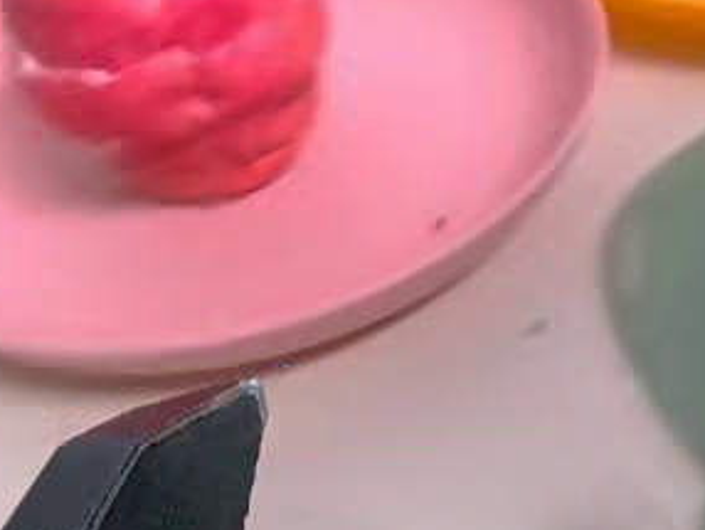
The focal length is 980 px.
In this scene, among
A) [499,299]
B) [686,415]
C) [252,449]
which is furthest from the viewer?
[499,299]

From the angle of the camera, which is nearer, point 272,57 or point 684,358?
point 684,358

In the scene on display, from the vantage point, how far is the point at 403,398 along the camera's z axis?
20.2cm

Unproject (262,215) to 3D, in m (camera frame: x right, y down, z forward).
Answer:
(-0.022, -0.012, 0.251)

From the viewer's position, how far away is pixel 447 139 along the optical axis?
0.257 meters

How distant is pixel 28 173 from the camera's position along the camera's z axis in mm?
278

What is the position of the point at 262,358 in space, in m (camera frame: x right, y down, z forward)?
(-0.019, 0.020, 0.214)

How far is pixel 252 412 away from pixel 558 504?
0.093 metres

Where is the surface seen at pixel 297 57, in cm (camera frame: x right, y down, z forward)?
(-1.3, -5.0, 24.7)

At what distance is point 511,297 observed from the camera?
216 millimetres

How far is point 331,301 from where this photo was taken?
0.685ft

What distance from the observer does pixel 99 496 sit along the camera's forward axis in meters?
0.073

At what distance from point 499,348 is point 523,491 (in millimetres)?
37

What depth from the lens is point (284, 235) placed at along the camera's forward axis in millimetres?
244

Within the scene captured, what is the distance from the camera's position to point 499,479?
0.598ft

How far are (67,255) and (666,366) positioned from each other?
14.7 centimetres

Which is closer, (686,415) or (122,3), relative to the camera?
(686,415)

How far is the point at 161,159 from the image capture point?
247 mm

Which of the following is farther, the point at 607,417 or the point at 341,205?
the point at 341,205

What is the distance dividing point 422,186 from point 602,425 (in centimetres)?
8.6

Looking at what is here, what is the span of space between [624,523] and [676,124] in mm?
120

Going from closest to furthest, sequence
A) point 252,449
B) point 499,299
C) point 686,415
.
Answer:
point 252,449, point 686,415, point 499,299

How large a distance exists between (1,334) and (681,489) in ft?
0.483
